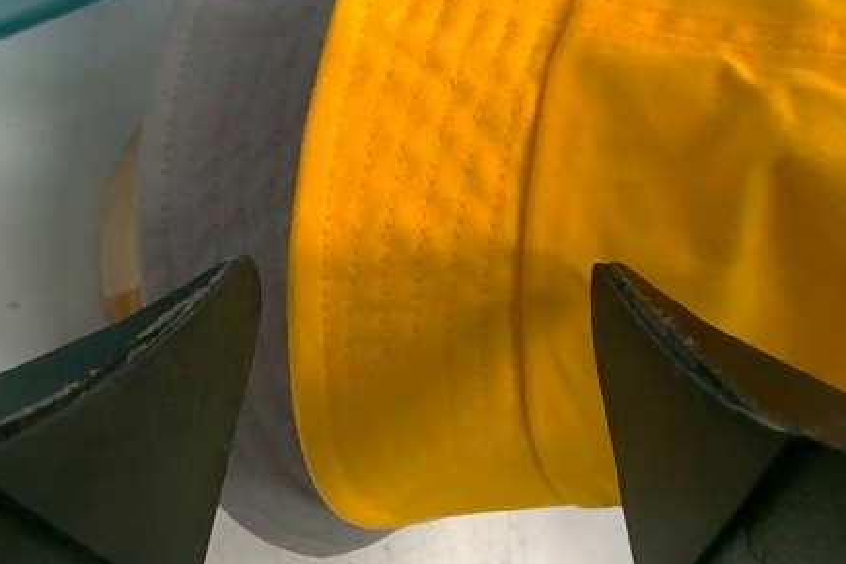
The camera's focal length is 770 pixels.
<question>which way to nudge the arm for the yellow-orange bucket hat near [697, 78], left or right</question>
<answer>right</answer>
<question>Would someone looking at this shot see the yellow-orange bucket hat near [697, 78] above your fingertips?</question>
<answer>yes</answer>
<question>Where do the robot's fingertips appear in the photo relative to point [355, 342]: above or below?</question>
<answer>above</answer>
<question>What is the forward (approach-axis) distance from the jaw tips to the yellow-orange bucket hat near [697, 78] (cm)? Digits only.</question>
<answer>3.5</answer>
